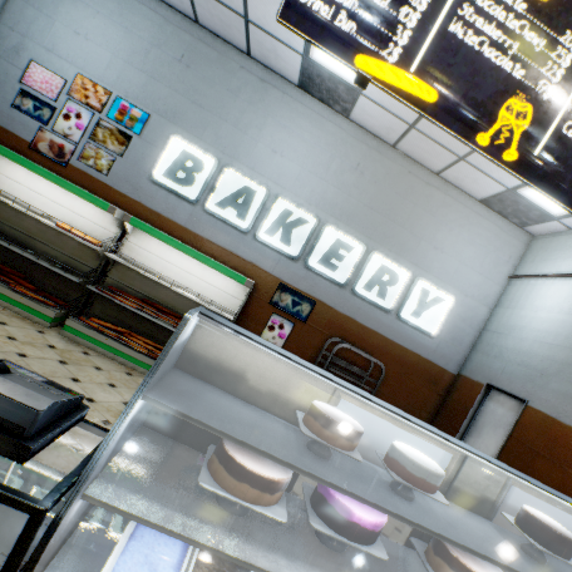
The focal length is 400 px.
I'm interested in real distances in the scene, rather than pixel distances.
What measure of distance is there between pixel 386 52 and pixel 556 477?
445 cm

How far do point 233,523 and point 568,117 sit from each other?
3204 mm

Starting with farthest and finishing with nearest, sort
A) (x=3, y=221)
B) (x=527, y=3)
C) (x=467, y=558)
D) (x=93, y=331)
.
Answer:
1. (x=3, y=221)
2. (x=93, y=331)
3. (x=527, y=3)
4. (x=467, y=558)

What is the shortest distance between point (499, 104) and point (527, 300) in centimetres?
443

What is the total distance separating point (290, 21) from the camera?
8.79 ft

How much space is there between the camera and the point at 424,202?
268 inches

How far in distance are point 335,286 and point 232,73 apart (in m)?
3.72

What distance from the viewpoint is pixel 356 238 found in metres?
6.76

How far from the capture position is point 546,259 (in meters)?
6.20

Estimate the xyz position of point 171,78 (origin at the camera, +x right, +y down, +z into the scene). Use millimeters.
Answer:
(-1731, -3163, 6610)

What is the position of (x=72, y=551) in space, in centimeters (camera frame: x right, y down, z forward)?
(-91, 114, 171)

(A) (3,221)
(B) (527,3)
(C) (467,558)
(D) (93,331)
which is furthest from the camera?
(A) (3,221)

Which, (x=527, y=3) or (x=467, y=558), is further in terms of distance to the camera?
(x=527, y=3)

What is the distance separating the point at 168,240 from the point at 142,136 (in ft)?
5.96

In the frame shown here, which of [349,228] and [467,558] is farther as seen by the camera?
[349,228]

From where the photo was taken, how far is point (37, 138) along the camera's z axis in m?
6.51

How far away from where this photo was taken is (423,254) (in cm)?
681

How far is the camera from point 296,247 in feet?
22.0

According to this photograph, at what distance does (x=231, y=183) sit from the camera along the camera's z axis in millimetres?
6638

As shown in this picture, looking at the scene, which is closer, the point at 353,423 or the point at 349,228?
the point at 353,423

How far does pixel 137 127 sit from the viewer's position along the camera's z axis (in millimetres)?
6580

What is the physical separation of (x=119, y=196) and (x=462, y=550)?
21.1 feet

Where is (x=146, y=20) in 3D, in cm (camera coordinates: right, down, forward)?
(-208, -398, 659)
